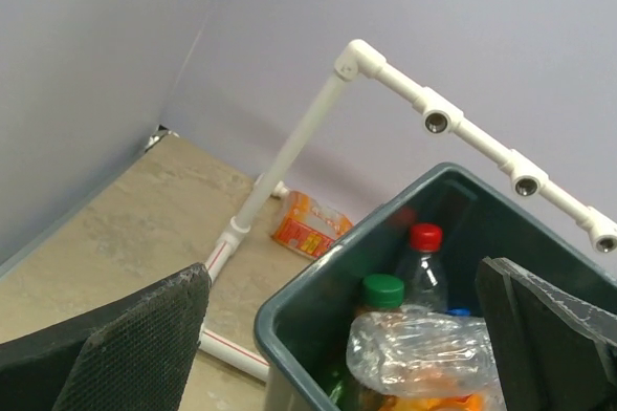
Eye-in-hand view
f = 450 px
To open up space between the gripper and the bottle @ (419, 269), which way should the gripper move sideways?
=> left
What sideways direction in this view does the bin @ (490, 230) need to be moved for it to be in line with the gripper?
=> left
Would the fingertips stop short of being level with the bin @ (490, 230) if the gripper moved 0.3 m the way it points? (yes/no)
=> No
